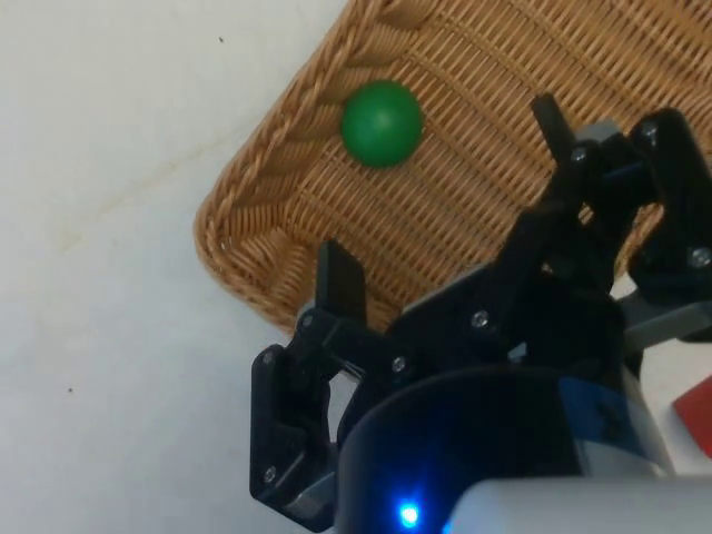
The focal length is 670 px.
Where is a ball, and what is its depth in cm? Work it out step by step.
Location: (381, 124)
Opposite edges: (350, 155), (412, 93)
Apparent span = √((412 − 350)² + (155 − 93)²) = 88 px
Actual span ≈ 4.7 cm
Distance from the camera = focal length × actual span / apparent span = 670 × 4.7 / 88 = 35.8 cm
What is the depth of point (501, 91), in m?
0.374
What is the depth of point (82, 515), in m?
0.535
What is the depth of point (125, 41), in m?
0.385
